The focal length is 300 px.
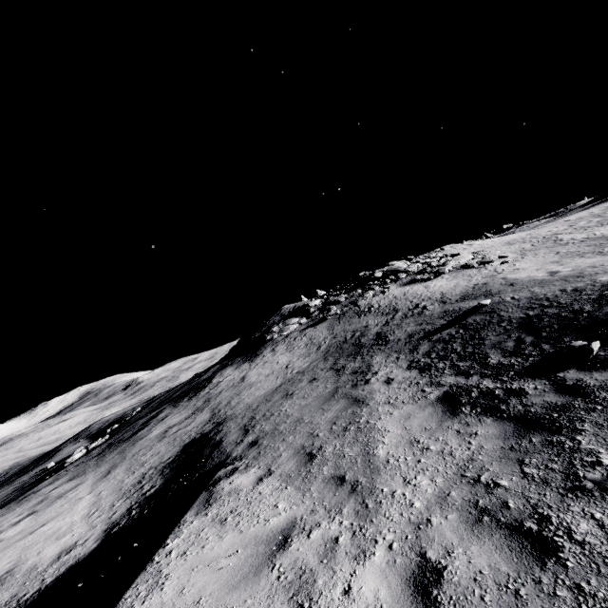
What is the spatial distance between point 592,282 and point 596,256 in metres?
6.05

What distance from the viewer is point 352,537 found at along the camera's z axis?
3.71m

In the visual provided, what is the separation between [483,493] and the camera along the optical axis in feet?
11.8

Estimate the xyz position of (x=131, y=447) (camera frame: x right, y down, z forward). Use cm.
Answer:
(-727, 607, 1281)

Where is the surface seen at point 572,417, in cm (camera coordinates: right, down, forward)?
(380, 161, 430)

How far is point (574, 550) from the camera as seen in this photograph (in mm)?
2553

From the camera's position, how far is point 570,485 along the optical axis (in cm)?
320

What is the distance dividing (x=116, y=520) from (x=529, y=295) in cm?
1432

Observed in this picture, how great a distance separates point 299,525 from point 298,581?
1015mm

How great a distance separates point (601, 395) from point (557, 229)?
2666cm

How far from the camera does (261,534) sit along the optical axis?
4.27 metres

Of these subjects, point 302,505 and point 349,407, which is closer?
point 302,505

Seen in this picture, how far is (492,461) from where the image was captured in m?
4.09

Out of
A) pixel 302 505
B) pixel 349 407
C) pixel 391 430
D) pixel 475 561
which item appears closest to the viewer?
pixel 475 561

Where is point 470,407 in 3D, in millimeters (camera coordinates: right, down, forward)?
(3134, 1938, 5715)

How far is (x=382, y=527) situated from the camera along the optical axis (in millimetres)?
3701

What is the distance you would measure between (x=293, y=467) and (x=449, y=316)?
8.98 meters

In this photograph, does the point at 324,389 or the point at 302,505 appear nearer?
the point at 302,505

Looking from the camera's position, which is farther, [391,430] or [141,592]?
[391,430]

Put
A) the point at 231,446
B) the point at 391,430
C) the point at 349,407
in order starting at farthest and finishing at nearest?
the point at 231,446 > the point at 349,407 > the point at 391,430

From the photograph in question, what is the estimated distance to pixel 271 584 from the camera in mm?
3295

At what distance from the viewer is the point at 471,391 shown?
6.29 m

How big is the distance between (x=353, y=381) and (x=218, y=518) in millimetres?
5754
